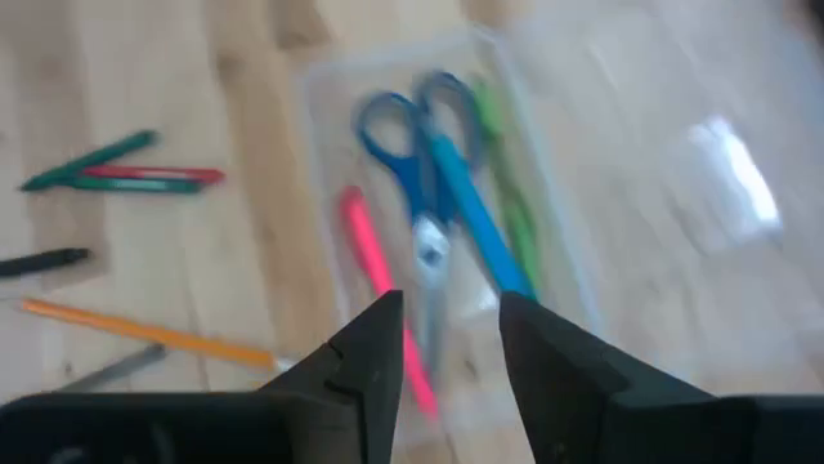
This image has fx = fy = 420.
For alignment with the pink marker seen at (362, 231), what lateral step should the arm take?
=> Looks like 4.1 cm to the left.
Left or right: which way must the jaws travel to line up with the green pen seen at (519, 223)?
=> That's right.
If I'm looking through this camera, how far away is the green pen seen at (519, 223)?
=> Around 25.0 cm.
Find the distance between the pink marker seen at (362, 231) and the camera.
=> Approximately 24.4 cm.
